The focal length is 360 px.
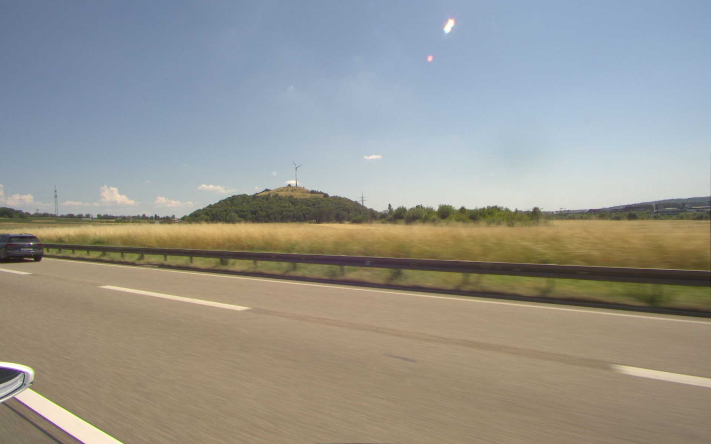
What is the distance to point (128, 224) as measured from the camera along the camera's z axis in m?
27.4

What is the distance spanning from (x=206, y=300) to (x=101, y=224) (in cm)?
3132

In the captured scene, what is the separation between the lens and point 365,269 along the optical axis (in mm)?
12848

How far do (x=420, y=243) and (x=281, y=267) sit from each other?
523cm

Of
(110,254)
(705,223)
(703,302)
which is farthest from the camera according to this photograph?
(110,254)

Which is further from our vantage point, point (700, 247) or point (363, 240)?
point (363, 240)

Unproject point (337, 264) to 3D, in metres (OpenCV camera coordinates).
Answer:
(-0.56, 1.07, 11.39)

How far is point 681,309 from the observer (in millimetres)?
6951

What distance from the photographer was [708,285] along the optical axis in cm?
689

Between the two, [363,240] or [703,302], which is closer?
[703,302]

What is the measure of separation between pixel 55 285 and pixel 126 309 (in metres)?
5.09

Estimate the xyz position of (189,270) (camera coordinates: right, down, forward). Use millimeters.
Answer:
(-6769, 1637, 14816)

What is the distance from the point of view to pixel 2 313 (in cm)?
684

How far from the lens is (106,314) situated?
6.73m

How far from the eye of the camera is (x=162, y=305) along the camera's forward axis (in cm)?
766

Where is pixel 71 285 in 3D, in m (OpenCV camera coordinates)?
(-8.19, 1.56, 10.46)

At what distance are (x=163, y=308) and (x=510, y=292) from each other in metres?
7.70

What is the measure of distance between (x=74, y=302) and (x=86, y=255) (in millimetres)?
15594

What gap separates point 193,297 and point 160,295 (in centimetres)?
101

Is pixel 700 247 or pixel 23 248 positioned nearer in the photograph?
pixel 700 247

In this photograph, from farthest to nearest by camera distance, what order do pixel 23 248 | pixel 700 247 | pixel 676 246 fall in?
pixel 23 248
pixel 676 246
pixel 700 247

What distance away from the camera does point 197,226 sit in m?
24.3

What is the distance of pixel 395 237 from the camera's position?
14.5 meters
